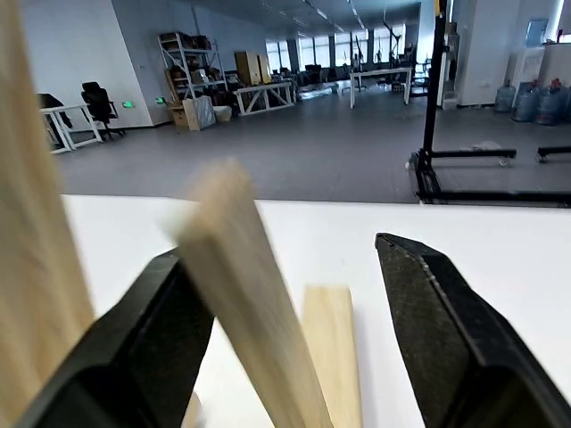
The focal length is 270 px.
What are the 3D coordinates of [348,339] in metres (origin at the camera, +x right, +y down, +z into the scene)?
(0.034, 0.073, 0.176)

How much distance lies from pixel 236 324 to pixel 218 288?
1.1 centimetres

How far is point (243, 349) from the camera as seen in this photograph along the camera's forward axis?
0.223 ft

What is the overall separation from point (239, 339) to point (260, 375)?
0.53 inches

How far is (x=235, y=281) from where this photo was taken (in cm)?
6.2

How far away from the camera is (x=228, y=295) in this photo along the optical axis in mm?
63

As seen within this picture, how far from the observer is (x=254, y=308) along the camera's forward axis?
66 mm

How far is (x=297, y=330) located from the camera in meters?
0.092

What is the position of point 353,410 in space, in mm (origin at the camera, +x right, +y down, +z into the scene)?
(30, 96, 141)

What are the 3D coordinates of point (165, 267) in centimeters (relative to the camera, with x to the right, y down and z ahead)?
(-3.1, 1.0, 6.5)

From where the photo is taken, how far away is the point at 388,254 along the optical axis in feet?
0.240

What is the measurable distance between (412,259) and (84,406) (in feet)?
0.252

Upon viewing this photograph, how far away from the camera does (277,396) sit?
7.7cm

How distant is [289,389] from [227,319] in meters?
0.032

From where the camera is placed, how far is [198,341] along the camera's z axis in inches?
2.81

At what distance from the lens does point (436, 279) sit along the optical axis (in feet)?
0.198

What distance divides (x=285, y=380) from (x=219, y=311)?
0.030 meters

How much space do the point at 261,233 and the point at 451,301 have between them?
0.051m
